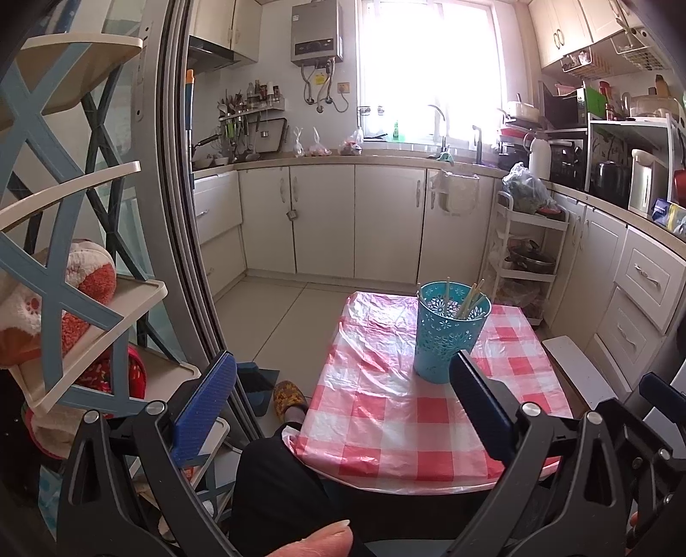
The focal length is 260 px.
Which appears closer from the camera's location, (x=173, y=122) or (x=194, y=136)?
(x=173, y=122)

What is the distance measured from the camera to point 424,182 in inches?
48.32

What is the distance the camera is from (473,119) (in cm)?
146.0

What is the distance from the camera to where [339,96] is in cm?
155.3

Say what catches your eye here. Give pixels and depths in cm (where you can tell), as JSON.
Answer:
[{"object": "white trolley", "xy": [533, 276], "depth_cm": 102.8}, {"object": "teal perforated utensil holder", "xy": [448, 330], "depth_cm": 37.9}, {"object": "red-and-white checked cloth", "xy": [386, 407], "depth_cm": 40.1}, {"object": "blue-and-white shelf rack", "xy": [77, 300]}]

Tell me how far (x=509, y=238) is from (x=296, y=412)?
1279 mm

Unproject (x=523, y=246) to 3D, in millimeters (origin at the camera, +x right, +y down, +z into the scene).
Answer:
(967, -171, 1146)

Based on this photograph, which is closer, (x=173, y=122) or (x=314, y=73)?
(x=173, y=122)

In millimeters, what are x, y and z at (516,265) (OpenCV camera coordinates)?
(843, -65, 1068)

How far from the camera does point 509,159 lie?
4.292 ft

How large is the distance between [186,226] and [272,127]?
165.5cm

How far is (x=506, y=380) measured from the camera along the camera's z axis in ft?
1.390

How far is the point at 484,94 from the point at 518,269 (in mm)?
1338

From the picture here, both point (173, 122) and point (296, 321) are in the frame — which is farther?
point (296, 321)

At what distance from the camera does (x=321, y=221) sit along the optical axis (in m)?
1.457

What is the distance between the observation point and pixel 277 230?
60.78 inches

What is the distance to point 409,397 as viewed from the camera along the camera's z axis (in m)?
0.419

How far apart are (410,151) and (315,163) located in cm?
75.6
